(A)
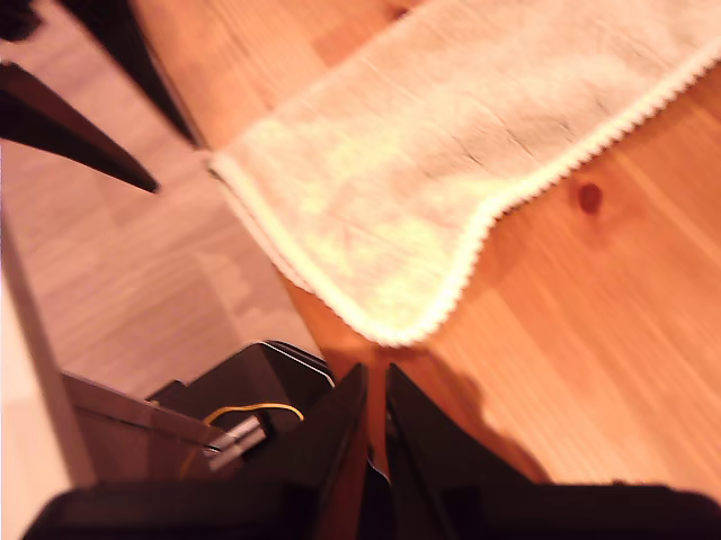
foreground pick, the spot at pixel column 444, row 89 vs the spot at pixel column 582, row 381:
the spot at pixel column 582, row 381
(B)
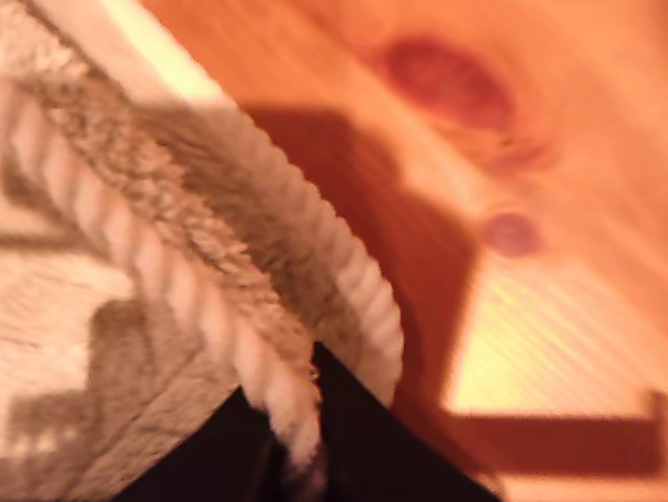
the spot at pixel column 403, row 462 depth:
9 cm
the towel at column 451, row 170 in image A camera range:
27 cm
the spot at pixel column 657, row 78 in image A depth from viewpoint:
27 cm
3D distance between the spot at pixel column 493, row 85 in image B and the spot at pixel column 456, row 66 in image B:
1 cm
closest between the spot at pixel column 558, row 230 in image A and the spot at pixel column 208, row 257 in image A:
the spot at pixel column 558, row 230 in image A
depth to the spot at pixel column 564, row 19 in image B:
18 cm
